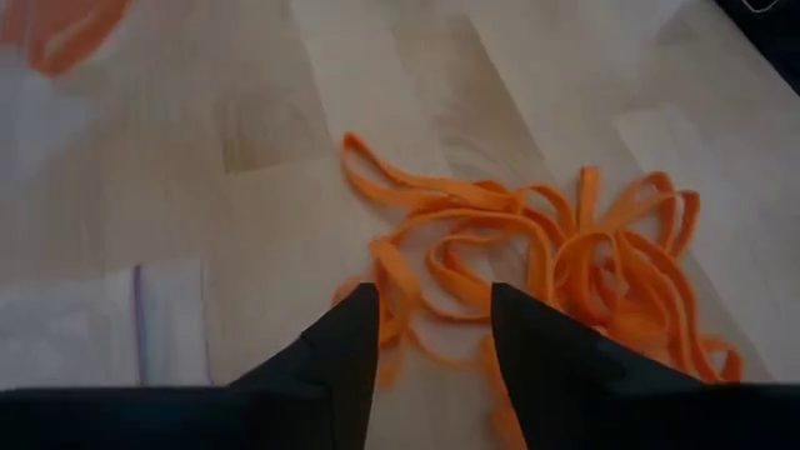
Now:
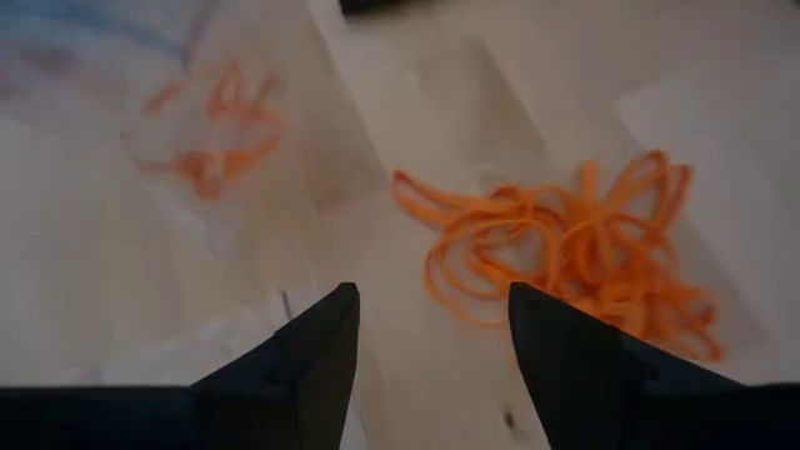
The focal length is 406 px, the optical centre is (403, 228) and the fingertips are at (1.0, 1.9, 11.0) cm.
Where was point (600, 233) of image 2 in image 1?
[605, 248]
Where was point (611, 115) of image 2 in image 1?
[609, 129]
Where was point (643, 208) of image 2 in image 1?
[646, 233]
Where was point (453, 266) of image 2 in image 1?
[410, 266]
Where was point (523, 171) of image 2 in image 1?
[504, 166]
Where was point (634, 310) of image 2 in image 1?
[650, 352]
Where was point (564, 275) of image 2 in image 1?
[558, 296]
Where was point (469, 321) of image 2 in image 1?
[428, 355]
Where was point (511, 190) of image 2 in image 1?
[495, 183]
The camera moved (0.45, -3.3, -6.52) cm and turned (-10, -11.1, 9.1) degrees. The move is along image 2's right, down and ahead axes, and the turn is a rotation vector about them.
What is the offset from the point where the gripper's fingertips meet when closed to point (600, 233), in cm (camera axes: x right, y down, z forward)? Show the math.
Match in image 1: (605, 248)
Lens distortion: small
Without the rotation = (605, 248) rotated by (10, 11.1, -9.1) degrees = (714, 131)
Disparity in x = 714 - 600 = 114 px
Pixels from centre = 714 - 403 = 311 px
Depth = (focal length · move right - pixels from centre · move ahead) / disparity = (406 · 0.45 - 311 · (-6.52)) / 114 = (182.7 - (-2027.72)) / 114 = 2210.42 / 114 = 19.4 cm
Right of the camera = (x - centre x) · depth / focal length = (600 - 403) · 19.4 / 406 = 9.4 cm
Down from the camera = (y - centre y) · depth / focal length = (233 - 228) · 19.4 / 406 = 0.2 cm
From the fingertips = (right, down, depth) - fingertips = (9.4, 0.2, 19.4) - (1.0, 1.9, 11.0) = (8.4, -1.7, 8.4) cm
Between the fingers? no
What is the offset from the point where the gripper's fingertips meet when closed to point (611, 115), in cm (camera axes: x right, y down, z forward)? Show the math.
Match in image 1: (609, 129)
Lens distortion: small
Without the rotation = (609, 129) rotated by (10, 11.1, -9.1) degrees = (711, -16)
Disparity in y = -16 - 115 = -131 px
Pixels from centre = -16 - 228 = -244 px
Depth = (focal length · move down - pixels from centre · move ahead) / disparity = (406 · (-3.3) - (-244) · (-6.52)) / (-131) = (-1339.8 - 1590.88) / (-131) = -2930.68 / (-131) = 22.4 cm
Right of the camera = (x - centre x) · depth / focal length = (611 - 403) · 22.4 / 406 = 11.5 cm
Down from the camera = (y - centre y) · depth / focal length = (115 - 228) · 22.4 / 406 = -6.2 cm
From the fingertips = (right, down, depth) - fingertips = (11.5, -6.2, 22.4) - (1.0, 1.9, 11.0) = (10.5, -8.1, 11.4) cm
Between the fingers? no
